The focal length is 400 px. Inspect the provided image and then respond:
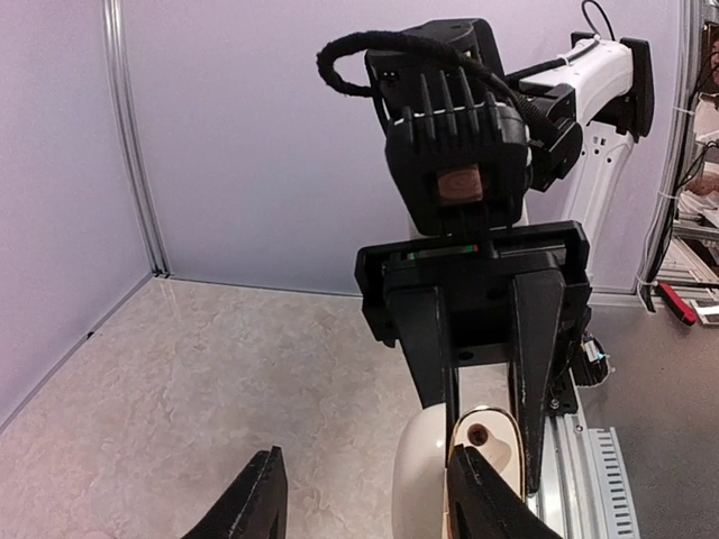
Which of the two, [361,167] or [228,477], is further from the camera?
[361,167]

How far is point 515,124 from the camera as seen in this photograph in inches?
3.67

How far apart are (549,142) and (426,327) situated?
0.151m

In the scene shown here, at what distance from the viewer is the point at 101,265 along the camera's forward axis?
26.19 inches

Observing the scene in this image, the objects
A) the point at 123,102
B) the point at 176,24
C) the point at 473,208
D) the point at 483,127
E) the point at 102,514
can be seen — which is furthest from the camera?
the point at 123,102

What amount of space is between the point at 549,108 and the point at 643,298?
59.4 cm

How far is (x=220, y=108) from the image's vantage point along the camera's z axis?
641mm

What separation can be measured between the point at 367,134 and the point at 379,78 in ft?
1.483

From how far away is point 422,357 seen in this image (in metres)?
0.137

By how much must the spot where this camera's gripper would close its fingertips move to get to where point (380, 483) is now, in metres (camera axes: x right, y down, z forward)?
(0.020, 0.176, 0.286)

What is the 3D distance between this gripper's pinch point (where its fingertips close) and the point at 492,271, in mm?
86

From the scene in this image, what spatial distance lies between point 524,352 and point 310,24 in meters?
0.606

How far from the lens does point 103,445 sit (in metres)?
0.404

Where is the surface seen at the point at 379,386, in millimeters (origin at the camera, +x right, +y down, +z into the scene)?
(24, 153, 505)

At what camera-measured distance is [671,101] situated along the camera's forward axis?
1.551ft

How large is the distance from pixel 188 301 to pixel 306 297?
0.745ft

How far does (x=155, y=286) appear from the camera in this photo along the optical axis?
2.440 feet

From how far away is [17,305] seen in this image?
46.9 cm

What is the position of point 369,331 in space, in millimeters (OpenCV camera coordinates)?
(13, 95, 608)

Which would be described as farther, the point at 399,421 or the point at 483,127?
the point at 399,421

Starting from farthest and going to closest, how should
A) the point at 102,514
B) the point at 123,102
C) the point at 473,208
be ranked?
the point at 123,102
the point at 102,514
the point at 473,208

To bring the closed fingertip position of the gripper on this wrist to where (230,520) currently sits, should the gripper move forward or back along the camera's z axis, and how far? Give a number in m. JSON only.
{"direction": "back", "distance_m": 0.032}

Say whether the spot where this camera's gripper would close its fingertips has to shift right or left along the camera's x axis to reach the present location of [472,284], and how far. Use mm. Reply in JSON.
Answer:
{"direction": "right", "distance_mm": 42}

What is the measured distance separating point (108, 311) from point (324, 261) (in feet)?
1.483

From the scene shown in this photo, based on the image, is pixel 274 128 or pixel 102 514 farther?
pixel 274 128

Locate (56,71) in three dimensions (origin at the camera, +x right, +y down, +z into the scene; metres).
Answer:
(-0.523, -0.342, 0.481)

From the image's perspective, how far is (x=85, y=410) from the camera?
0.450m
